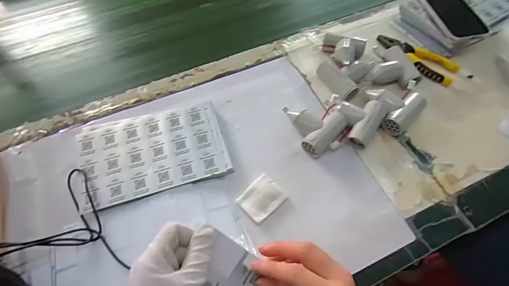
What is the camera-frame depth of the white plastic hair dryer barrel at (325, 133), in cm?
46.6
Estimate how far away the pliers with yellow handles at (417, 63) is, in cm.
55.5
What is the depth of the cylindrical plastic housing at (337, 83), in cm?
52.0
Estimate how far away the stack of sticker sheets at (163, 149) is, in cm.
45.6
